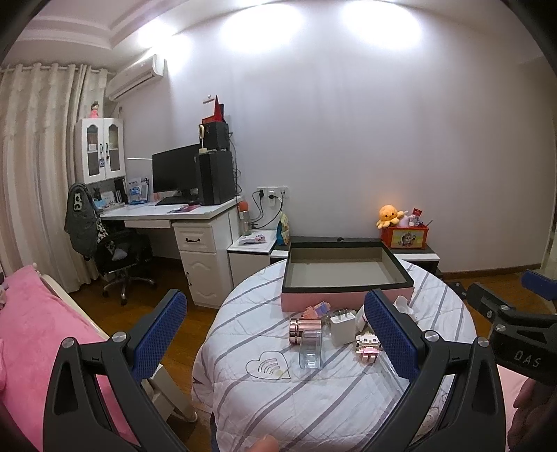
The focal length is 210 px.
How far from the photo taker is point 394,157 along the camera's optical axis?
135.3 centimetres

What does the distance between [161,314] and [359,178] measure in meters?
1.601

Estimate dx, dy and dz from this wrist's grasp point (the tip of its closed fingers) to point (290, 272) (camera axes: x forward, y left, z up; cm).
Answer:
(41.7, -4.4, -7.7)

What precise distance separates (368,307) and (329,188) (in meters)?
1.533

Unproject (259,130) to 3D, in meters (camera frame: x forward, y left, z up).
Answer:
(1.535, 0.109, 0.763)

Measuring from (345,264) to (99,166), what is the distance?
240.4 centimetres

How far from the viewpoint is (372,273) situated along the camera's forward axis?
522mm

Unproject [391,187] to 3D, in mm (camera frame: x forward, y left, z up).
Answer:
(1427, -894, 313)

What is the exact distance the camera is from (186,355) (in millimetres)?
1041

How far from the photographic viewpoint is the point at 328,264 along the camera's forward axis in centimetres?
58.9

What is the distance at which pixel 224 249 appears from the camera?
1425mm

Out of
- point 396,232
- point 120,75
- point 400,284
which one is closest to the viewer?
point 400,284

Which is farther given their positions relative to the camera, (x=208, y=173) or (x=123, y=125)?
(x=123, y=125)

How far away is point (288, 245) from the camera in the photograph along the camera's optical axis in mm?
1532

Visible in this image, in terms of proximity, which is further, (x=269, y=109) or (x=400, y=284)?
(x=269, y=109)

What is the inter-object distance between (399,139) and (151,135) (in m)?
2.261

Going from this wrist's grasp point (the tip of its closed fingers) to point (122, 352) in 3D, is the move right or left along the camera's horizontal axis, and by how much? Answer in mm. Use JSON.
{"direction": "left", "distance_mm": 56}

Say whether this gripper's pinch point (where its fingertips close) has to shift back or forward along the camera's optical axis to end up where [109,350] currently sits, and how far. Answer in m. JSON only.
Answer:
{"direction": "back", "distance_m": 0.078}

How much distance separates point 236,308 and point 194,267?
1074mm

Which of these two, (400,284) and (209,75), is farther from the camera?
(209,75)

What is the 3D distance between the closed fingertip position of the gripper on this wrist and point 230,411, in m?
0.258

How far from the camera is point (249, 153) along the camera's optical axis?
161.1 cm

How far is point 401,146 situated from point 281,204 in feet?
3.450

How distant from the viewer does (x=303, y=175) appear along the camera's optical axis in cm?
156.5

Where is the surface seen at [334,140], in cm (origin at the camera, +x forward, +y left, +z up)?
(143.2, -44.4, 65.1)

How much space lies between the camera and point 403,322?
7.4 cm

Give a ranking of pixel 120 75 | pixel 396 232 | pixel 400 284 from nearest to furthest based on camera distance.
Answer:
pixel 400 284, pixel 396 232, pixel 120 75
